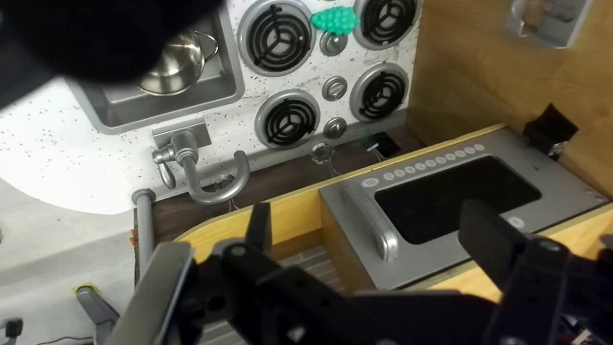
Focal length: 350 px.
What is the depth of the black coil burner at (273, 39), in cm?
58.0
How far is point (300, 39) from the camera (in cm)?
58.6
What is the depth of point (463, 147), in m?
0.505
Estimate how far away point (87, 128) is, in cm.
56.5
